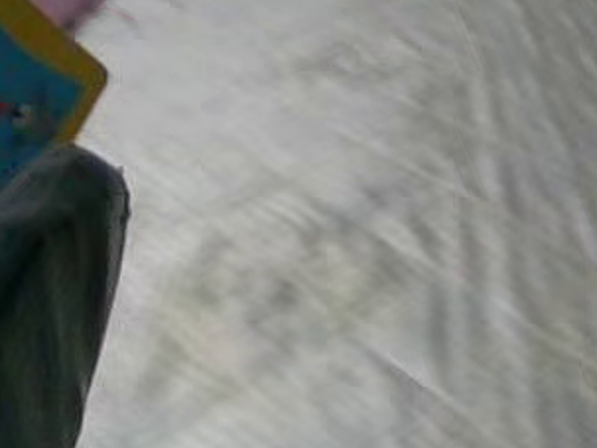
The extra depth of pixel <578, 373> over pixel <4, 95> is 30.7 cm.
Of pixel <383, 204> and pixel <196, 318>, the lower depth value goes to pixel <196, 318>.
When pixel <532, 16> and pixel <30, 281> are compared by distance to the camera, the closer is pixel <30, 281>.
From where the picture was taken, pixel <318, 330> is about 62.7 cm away.
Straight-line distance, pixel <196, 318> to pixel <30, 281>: 58.4 cm.
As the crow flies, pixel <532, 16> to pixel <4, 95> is 92.4 cm.
